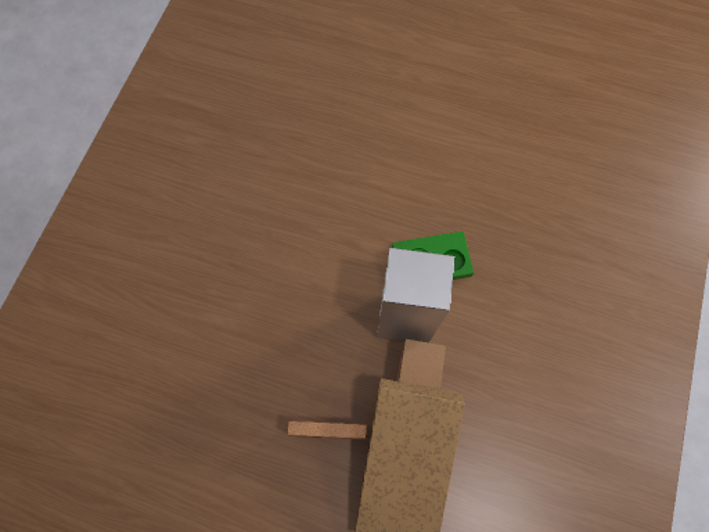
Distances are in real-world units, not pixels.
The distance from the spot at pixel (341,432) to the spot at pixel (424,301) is 17.2 cm.
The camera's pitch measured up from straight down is 19 deg.
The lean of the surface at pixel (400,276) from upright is 90 deg.
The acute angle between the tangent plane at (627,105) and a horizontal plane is 0 deg.
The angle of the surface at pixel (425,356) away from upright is 90 deg.
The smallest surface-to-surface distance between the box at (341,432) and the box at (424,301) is 10.0 cm.
